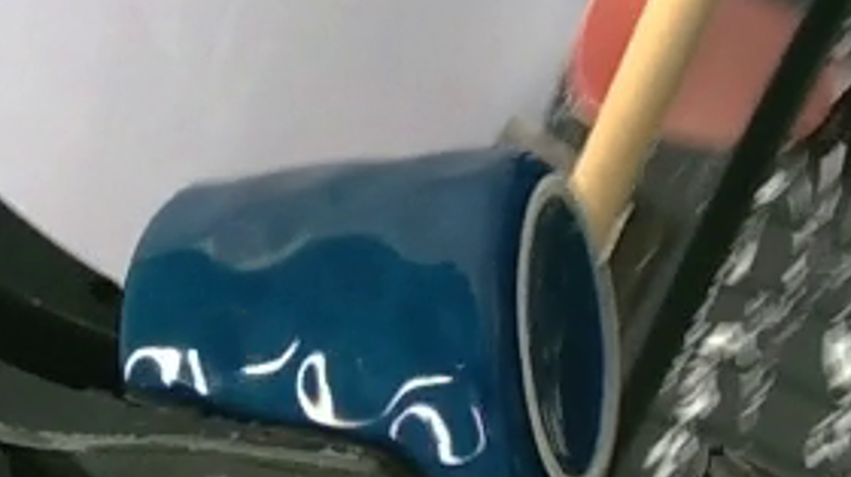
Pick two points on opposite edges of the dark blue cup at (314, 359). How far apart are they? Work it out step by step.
True span ~ 10.3 cm
Opposite edges: (123, 377), (616, 332)
Span in the image = sqrt((616 - 123)**2 + (377 - 332)**2) = 495 px
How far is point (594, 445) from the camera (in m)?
0.240
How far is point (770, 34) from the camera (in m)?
0.525
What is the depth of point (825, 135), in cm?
55.3
